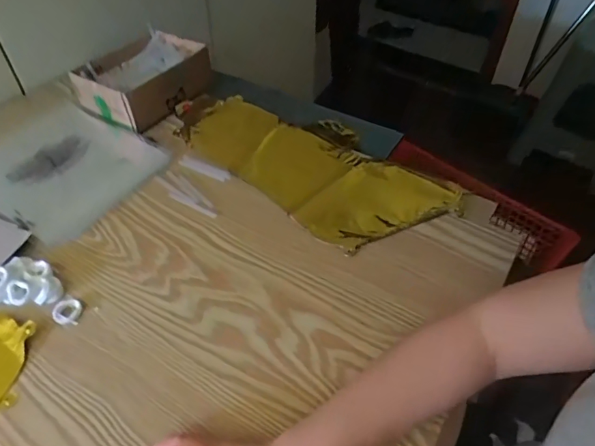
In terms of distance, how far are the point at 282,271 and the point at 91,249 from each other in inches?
9.17

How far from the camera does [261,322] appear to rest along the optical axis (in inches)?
18.48

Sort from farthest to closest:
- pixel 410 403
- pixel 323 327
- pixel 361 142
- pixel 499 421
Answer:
pixel 361 142
pixel 499 421
pixel 323 327
pixel 410 403

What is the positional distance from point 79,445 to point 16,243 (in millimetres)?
264

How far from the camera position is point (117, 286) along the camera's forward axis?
501mm

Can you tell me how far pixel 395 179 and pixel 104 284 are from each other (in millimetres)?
392

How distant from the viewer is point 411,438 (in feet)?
1.27

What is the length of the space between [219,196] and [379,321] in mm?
268

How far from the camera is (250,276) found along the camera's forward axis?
513mm

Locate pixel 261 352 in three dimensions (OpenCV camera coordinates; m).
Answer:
(-0.036, 0.128, 0.446)

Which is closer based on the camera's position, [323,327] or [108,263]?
[323,327]

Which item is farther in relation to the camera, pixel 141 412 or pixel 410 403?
pixel 141 412

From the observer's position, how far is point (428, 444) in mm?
383

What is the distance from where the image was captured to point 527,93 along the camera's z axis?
7.209ft

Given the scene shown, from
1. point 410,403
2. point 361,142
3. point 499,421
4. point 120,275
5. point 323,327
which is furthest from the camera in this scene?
point 361,142

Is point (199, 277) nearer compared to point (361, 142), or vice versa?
point (199, 277)

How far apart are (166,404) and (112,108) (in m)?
0.47

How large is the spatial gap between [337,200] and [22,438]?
1.396 feet

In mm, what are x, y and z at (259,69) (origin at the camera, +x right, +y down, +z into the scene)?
(-105, -425, 1247)

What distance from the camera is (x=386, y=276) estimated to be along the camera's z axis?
0.51 meters

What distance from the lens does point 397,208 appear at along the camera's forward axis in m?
0.60

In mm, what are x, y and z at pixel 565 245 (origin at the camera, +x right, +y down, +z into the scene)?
(587, 49, 986)

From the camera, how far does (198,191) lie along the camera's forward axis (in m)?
0.61
